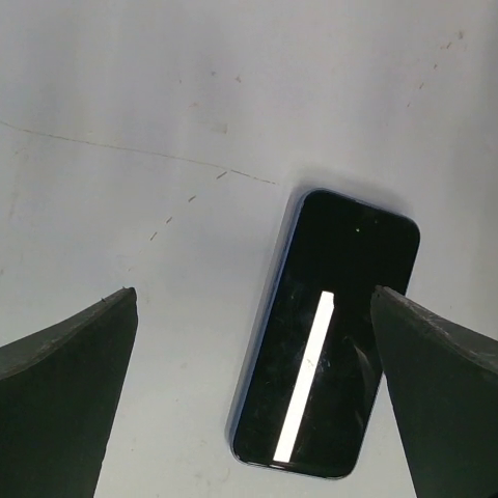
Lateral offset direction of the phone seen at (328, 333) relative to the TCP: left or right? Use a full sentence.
In this image, the phone seen at (328, 333) sits on the gripper's right.
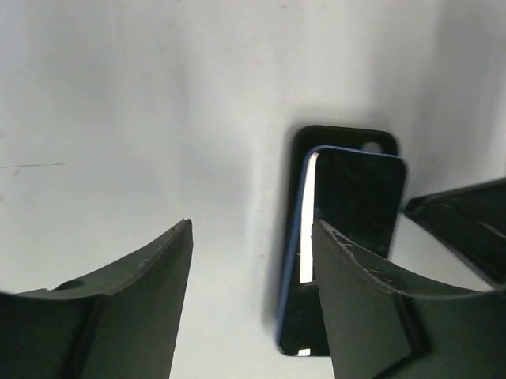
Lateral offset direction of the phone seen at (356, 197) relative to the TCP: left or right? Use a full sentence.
In this image, the phone seen at (356, 197) sits on the gripper's right.
